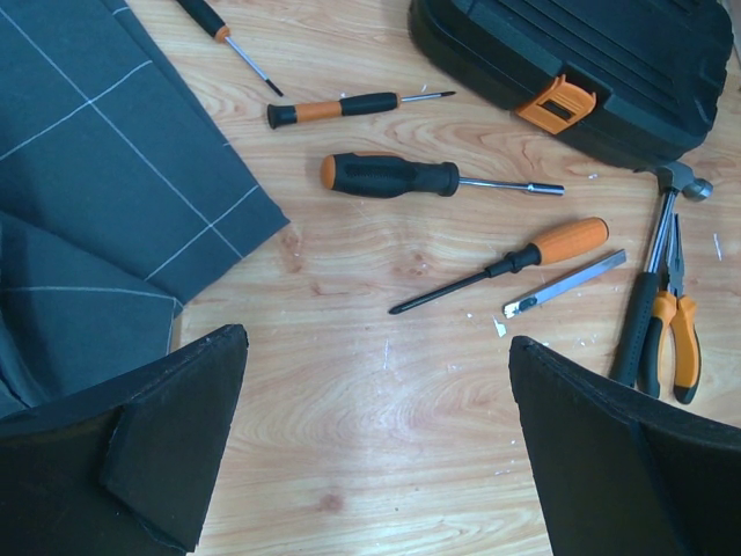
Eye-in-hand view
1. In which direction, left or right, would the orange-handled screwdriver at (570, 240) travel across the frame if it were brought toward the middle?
left
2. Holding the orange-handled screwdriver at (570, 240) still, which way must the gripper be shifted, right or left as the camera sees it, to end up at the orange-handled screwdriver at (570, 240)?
right
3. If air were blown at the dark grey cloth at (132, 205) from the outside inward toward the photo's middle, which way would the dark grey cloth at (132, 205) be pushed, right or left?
right
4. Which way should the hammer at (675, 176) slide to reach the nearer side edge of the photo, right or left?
right
